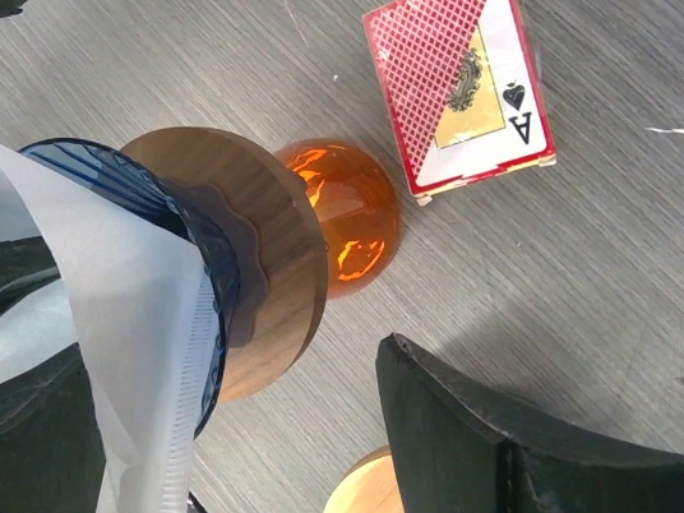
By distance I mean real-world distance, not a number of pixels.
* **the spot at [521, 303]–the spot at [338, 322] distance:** 10.0 cm
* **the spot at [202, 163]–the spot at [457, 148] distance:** 13.6 cm
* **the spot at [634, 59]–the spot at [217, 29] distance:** 21.2 cm
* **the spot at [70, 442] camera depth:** 10.0 cm
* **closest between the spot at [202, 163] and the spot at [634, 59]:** the spot at [202, 163]
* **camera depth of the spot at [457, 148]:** 27.1 cm
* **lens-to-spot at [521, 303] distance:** 29.7 cm
